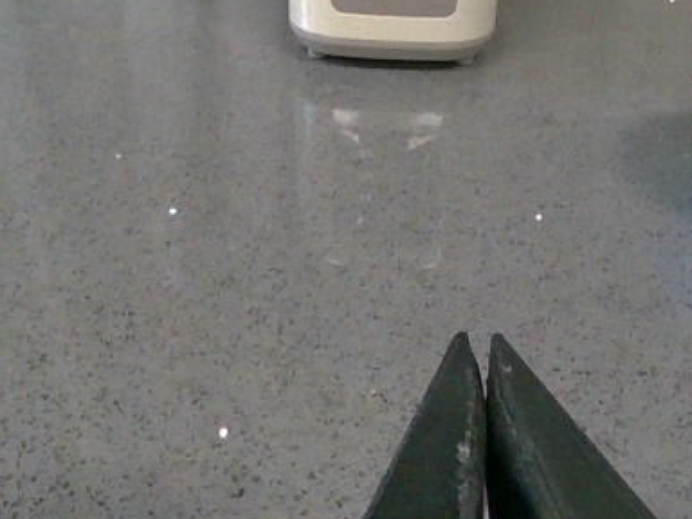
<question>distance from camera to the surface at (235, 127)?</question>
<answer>44.6 cm</answer>
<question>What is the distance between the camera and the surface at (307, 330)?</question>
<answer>30.2 cm</answer>
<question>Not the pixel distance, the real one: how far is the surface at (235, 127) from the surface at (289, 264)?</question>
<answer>14.3 cm</answer>
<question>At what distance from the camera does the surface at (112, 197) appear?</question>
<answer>38.2 cm</answer>
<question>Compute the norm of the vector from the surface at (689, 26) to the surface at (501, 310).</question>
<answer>44.8 cm</answer>
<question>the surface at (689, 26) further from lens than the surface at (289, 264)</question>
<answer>Yes</answer>
